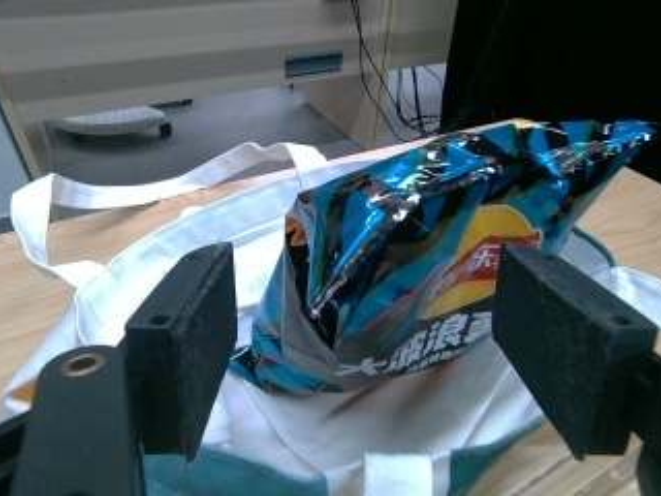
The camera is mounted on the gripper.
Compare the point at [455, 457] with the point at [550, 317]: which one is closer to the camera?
the point at [550, 317]
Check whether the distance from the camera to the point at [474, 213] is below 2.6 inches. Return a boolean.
false
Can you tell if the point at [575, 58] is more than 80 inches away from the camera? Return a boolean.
false
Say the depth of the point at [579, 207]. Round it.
7 inches
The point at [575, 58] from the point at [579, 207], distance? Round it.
55 inches
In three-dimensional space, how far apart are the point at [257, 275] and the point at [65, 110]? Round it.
46 inches
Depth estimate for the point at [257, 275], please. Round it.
13 inches
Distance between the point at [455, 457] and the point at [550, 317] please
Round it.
4 inches
